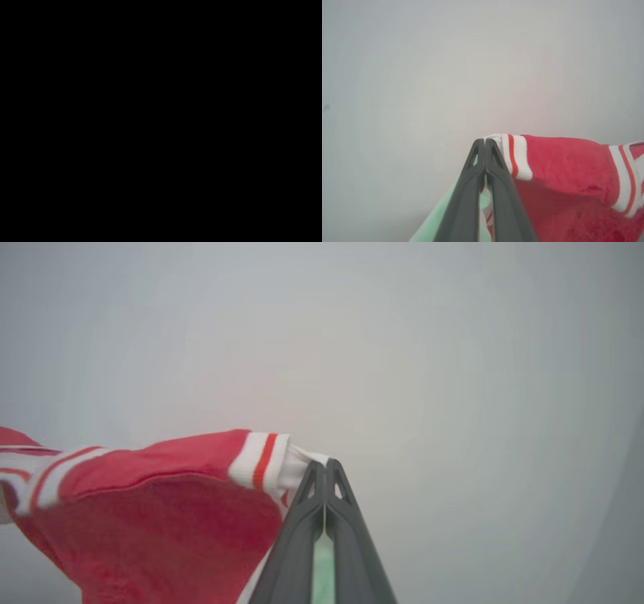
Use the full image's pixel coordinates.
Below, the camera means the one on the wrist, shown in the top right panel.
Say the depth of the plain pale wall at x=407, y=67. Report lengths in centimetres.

approximately 20.1 cm

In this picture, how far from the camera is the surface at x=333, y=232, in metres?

approximately 0.236 m

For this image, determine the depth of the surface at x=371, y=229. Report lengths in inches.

approximately 9.9 in

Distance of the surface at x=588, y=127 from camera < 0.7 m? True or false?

true

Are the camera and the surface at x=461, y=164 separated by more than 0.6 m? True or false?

false

